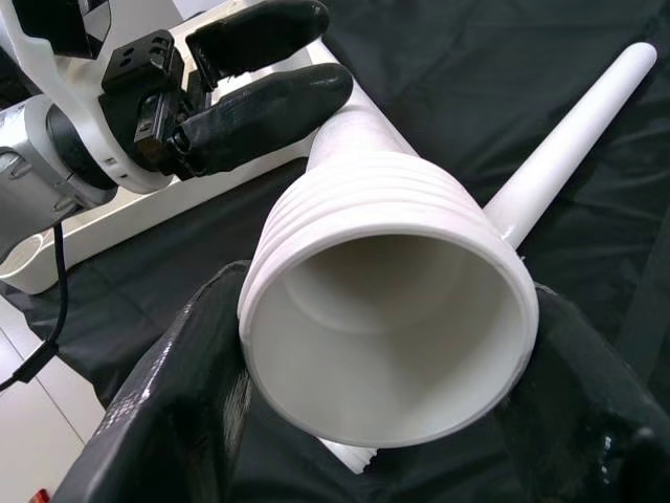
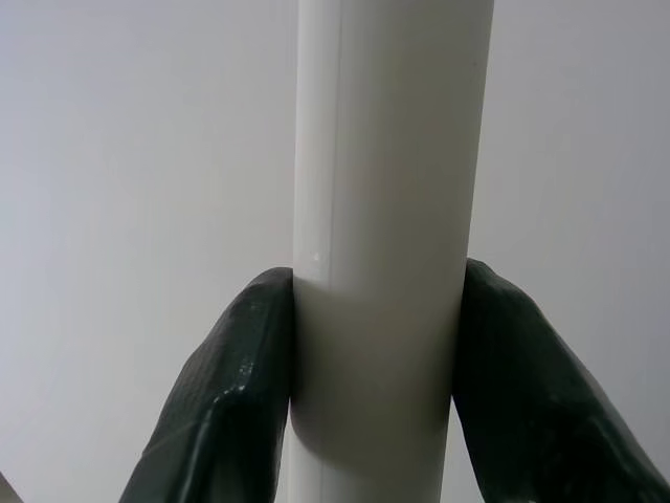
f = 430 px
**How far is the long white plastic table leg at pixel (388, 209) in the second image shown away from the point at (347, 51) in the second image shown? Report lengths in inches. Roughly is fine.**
1 in

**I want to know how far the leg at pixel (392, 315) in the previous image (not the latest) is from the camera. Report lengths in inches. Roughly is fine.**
4 in

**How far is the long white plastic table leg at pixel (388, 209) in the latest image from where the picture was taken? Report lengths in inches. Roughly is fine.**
3 in

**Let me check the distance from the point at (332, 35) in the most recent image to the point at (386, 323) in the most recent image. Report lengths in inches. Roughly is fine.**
2 in

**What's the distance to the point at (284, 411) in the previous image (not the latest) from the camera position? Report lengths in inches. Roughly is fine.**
3 in

